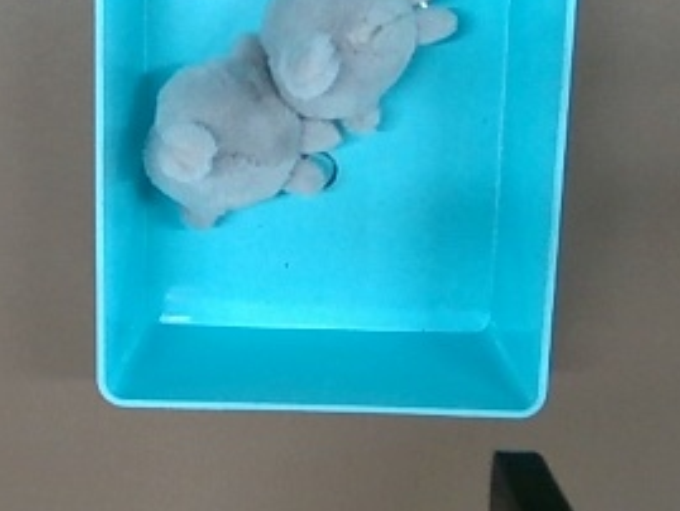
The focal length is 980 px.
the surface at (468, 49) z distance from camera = 59 cm
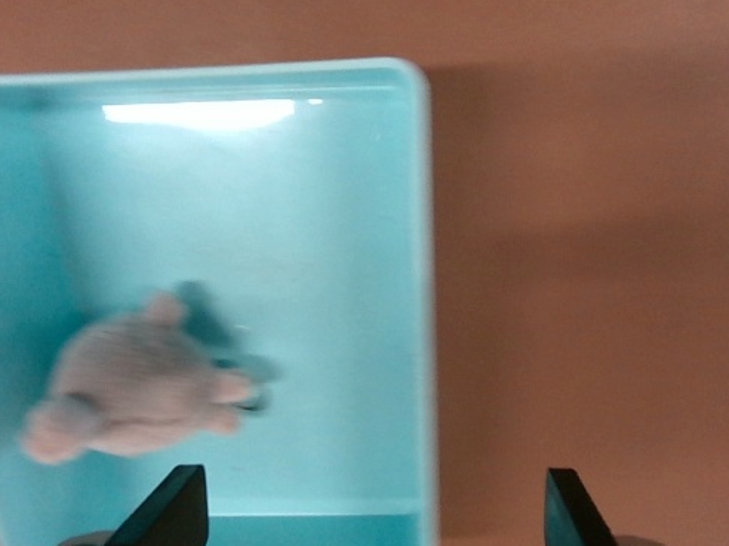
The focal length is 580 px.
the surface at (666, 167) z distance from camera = 32 cm
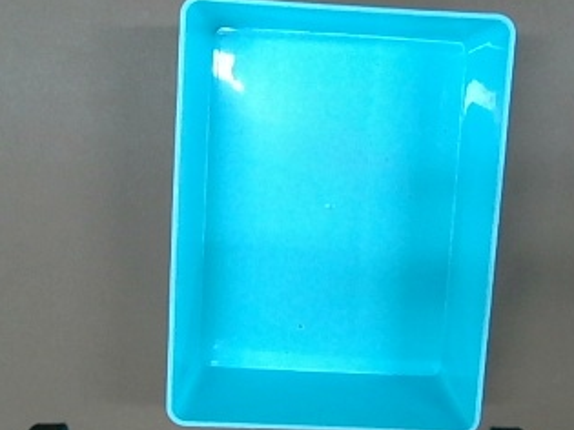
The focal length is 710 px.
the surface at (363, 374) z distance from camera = 64 cm
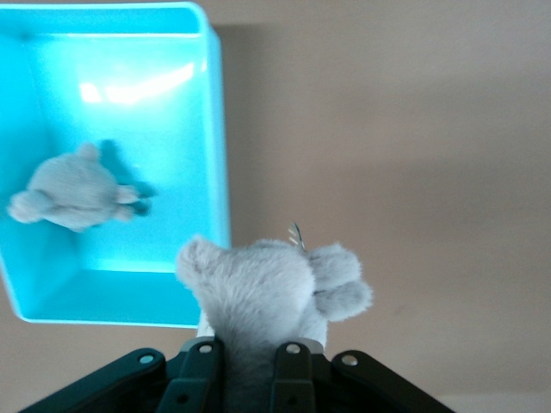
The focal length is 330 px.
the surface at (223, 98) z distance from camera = 38 cm
